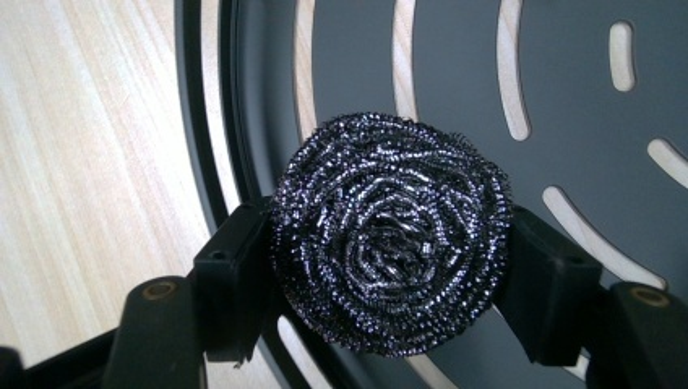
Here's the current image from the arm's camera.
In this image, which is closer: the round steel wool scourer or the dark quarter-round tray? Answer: the round steel wool scourer
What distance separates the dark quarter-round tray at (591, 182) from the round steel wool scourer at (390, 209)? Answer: about 11.0 cm
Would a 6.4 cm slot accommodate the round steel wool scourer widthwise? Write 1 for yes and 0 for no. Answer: 1
